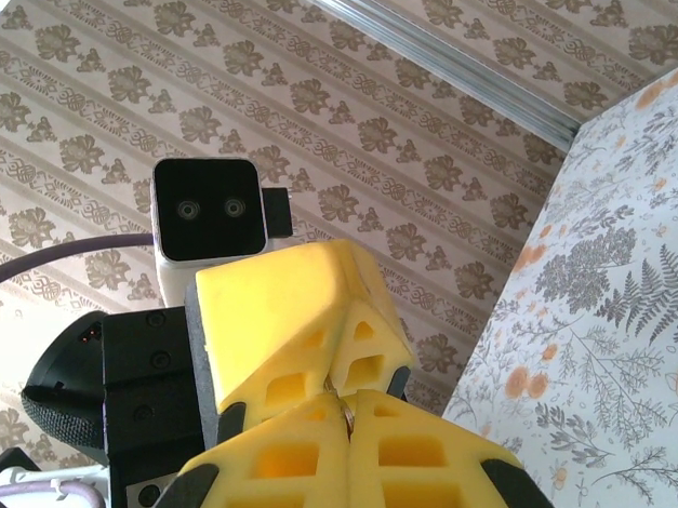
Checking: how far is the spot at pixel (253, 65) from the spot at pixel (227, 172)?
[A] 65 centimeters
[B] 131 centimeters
[A]
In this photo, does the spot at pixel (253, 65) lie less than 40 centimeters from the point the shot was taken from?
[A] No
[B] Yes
[A]
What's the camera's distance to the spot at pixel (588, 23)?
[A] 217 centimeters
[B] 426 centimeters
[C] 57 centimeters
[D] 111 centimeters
[C]
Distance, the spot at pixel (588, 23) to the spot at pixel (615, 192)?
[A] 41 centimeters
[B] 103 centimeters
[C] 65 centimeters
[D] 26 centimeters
[D]
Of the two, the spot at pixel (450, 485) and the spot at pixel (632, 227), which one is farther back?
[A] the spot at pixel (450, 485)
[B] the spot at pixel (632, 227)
[B]
